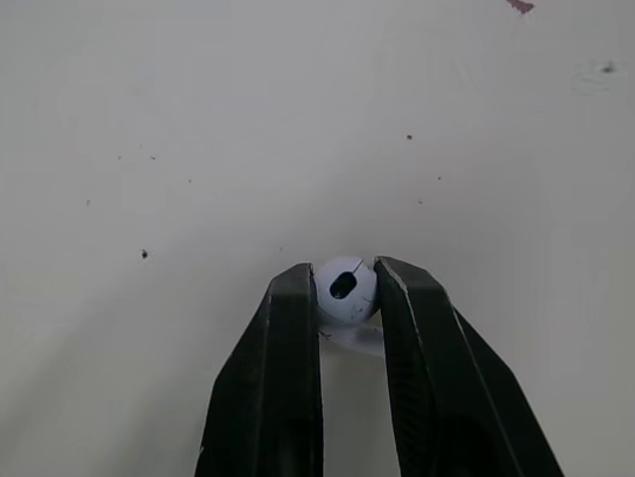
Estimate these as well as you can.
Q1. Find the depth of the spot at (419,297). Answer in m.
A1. The spot at (419,297) sits about 0.078 m away.

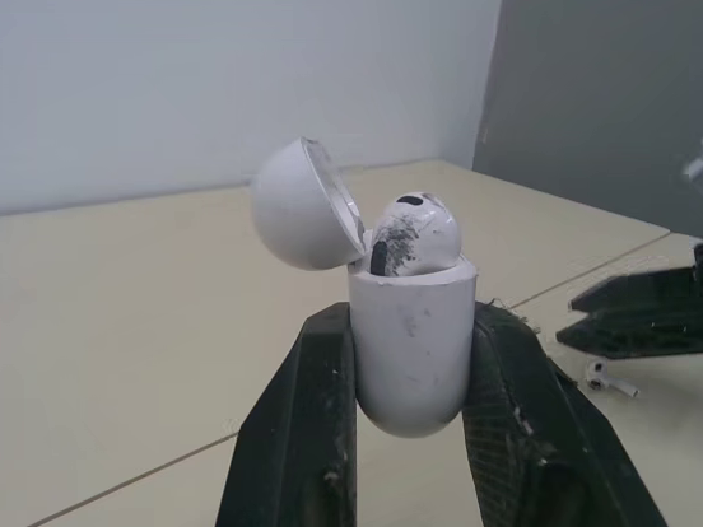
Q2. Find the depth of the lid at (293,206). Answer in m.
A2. The lid at (293,206) sits about 0.069 m away.

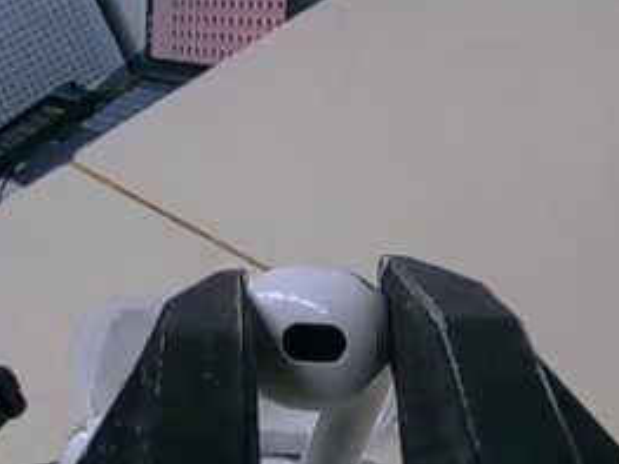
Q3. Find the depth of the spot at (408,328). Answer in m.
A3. The spot at (408,328) sits about 0.090 m away.

